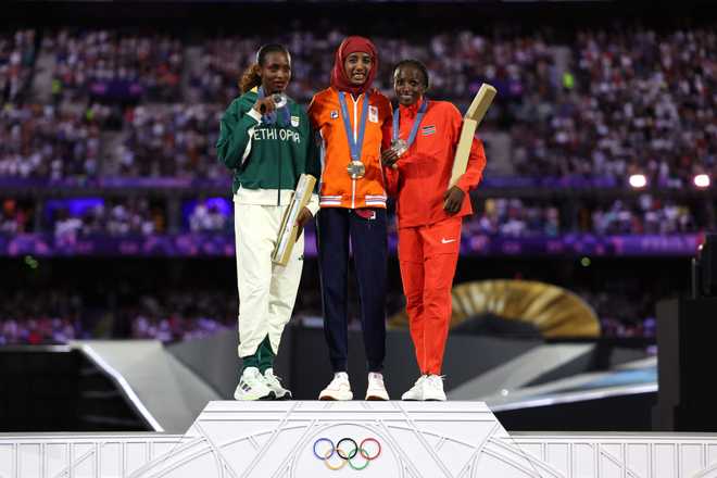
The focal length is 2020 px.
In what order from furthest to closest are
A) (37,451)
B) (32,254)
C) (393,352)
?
1. (32,254)
2. (393,352)
3. (37,451)

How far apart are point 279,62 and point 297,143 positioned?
466 millimetres

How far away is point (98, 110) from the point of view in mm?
52281

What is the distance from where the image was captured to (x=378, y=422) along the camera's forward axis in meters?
9.73

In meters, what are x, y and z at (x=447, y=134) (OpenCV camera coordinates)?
(0.50, -0.59, 11.41)

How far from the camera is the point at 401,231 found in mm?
11375

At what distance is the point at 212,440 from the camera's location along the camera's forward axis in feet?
31.4

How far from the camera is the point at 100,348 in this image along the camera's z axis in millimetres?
21187

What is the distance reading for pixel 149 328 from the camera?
46156mm

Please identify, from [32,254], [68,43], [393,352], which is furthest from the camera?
[68,43]

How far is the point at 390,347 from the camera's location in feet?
61.0

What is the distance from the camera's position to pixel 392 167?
11312mm

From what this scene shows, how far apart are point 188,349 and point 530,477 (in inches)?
466

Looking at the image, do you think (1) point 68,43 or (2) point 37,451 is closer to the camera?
(2) point 37,451

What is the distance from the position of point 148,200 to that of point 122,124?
5.55 meters

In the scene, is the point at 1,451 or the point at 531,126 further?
the point at 531,126

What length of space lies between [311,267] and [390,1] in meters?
11.0

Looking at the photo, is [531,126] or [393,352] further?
[531,126]

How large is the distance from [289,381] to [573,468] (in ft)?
27.8

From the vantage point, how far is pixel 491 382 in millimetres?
20812

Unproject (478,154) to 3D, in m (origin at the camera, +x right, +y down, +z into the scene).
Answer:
(0.68, -0.48, 11.53)

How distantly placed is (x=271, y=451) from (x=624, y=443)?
5.95 ft

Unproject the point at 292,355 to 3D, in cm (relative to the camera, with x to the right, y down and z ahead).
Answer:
(-59, 105, 1823)
